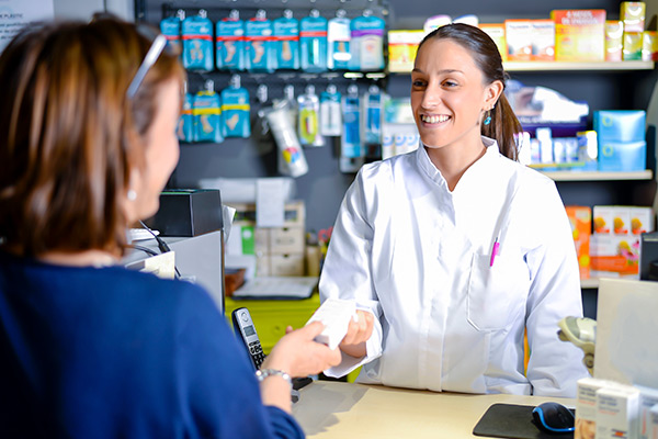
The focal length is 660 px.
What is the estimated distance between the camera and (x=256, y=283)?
11.2ft

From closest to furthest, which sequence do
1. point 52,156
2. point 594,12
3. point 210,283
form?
point 52,156, point 210,283, point 594,12

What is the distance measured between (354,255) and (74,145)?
3.93 ft

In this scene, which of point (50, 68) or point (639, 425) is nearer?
point (50, 68)

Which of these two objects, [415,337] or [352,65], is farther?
[352,65]

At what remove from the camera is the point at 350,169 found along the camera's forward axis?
11.8 ft

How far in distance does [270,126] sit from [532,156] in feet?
4.45

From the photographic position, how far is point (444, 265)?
177 centimetres

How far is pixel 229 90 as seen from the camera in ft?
11.3

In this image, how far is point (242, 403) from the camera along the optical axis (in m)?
0.78

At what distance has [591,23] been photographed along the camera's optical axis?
3.13m

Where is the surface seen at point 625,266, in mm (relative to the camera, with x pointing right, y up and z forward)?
(1440, -226, 3188)

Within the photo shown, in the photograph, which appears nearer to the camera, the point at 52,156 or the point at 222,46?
the point at 52,156

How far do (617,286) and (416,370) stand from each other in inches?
27.7

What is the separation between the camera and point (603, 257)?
322 centimetres

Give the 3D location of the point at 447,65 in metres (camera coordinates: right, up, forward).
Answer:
(0.33, 0.43, 1.83)

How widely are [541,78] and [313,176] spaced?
4.39 feet

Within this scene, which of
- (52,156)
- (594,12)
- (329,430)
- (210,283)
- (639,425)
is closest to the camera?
(52,156)

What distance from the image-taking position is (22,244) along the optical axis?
2.41 ft

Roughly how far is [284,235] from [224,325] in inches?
107

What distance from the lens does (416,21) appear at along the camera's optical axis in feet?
11.7

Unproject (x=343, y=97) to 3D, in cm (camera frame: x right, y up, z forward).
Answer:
(8, 65, 349)

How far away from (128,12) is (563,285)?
2.74m
